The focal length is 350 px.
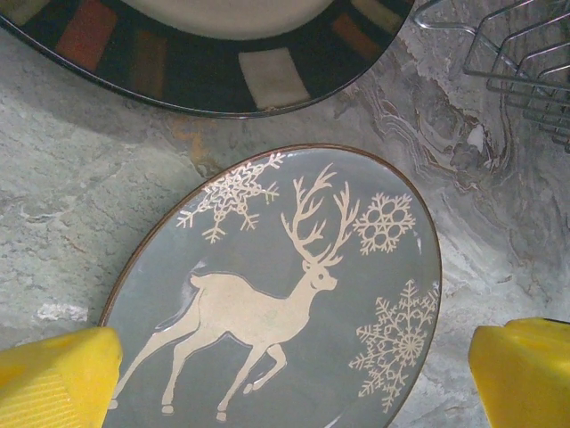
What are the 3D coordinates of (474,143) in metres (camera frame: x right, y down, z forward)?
(0.141, -0.055, 0.265)

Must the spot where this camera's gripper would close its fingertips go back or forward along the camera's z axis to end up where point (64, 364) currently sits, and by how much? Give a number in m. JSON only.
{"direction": "back", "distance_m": 0.020}

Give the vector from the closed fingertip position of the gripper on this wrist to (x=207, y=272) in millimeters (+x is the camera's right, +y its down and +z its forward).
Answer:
(-40, -8, 71)

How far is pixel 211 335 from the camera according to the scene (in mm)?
174

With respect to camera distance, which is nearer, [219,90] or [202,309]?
[219,90]

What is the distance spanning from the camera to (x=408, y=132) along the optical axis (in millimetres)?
229

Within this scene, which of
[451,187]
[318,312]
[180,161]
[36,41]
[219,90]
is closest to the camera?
[36,41]

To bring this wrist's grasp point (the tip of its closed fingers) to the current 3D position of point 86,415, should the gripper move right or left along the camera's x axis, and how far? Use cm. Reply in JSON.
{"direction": "left", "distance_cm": 4.8}

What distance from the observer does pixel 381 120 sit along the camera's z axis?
215 millimetres

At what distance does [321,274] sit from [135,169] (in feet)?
0.37

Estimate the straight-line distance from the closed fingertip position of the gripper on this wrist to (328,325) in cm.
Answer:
12.7

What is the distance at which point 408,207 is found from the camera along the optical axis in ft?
0.70

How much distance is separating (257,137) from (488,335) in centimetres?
13.2

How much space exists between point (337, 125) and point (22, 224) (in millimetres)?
157

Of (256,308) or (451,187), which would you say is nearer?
(256,308)

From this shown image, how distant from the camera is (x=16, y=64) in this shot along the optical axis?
125mm

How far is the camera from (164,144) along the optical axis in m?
0.16

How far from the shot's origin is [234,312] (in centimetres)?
17.8

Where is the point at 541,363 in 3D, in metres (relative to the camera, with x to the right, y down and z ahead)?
(0.050, 0.029, 0.068)

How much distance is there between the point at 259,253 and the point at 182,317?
4.8 centimetres

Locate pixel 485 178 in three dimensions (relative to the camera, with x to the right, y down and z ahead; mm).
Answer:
(159, -29, 281)

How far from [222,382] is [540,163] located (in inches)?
12.94

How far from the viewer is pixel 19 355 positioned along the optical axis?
0.240ft

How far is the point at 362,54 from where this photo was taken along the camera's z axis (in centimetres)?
16.8

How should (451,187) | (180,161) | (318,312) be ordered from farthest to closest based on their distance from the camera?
(451,187) → (318,312) → (180,161)

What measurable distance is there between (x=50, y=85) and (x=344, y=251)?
6.35 inches
